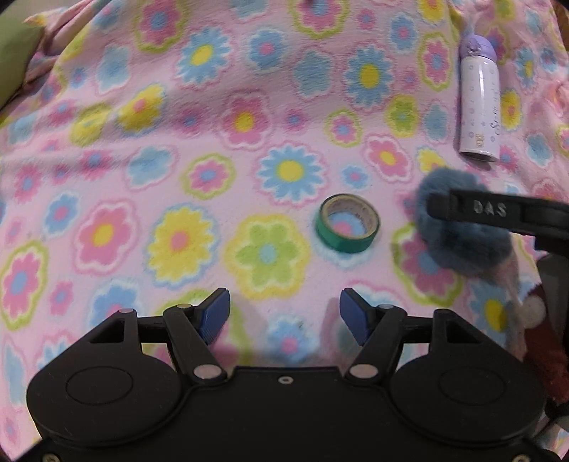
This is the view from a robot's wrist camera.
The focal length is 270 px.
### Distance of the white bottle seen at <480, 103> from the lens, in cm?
Estimated at 25.5 centimeters.

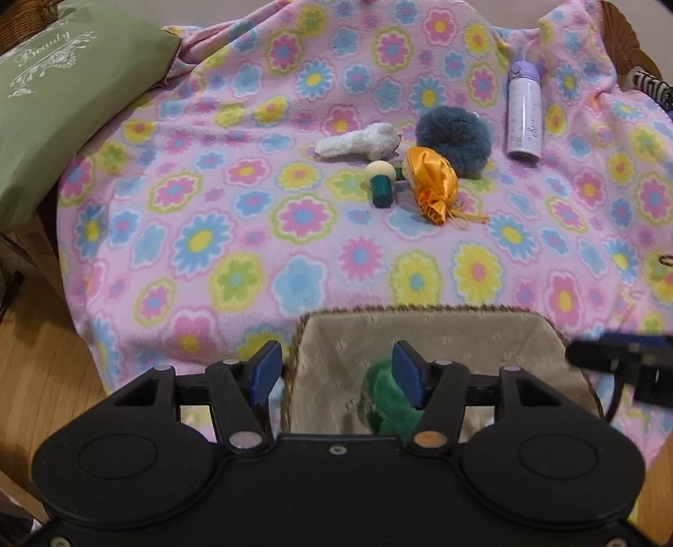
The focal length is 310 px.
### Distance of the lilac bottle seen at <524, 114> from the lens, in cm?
Estimated at 41.5 centimeters.

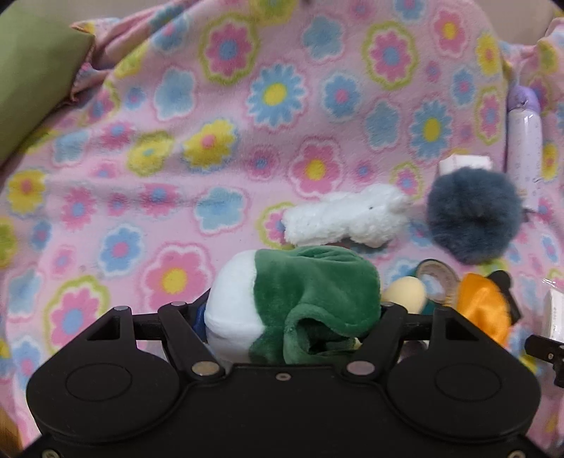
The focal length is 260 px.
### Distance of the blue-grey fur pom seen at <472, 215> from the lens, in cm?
Estimated at 19.6 centimeters.

